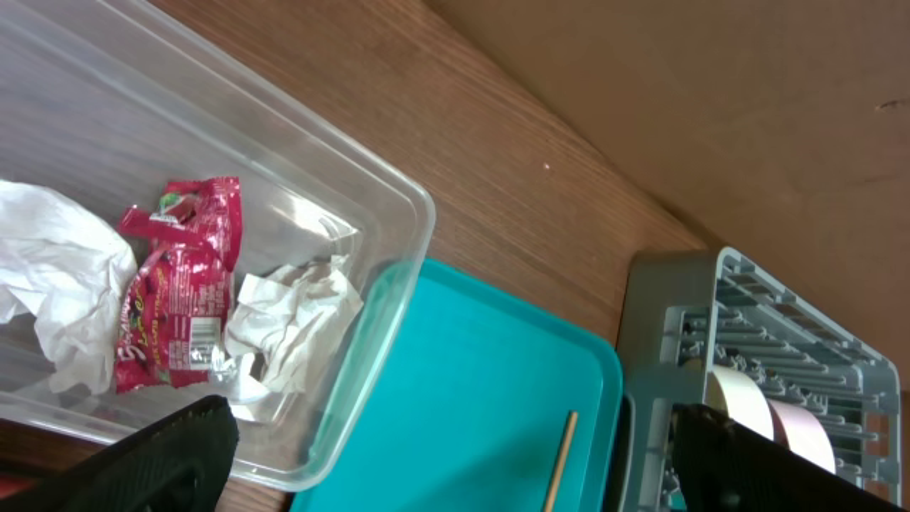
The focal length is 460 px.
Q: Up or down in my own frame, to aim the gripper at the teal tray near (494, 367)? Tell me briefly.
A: The gripper should go down.
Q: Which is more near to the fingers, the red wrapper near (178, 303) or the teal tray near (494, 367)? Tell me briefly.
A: The red wrapper is the closer one.
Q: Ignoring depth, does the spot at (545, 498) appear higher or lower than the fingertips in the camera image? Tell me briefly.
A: In the camera image, the spot at (545, 498) appears lower than the fingertips.
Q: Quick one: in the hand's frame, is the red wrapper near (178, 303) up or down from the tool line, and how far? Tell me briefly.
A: Go 7.9 cm down.
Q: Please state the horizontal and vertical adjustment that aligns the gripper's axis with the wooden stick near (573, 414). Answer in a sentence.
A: It's 11.9 cm right and 27.8 cm down in the gripper's frame.
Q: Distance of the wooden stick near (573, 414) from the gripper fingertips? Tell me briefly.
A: roughly 41.3 cm
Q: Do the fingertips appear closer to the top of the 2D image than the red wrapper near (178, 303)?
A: No.
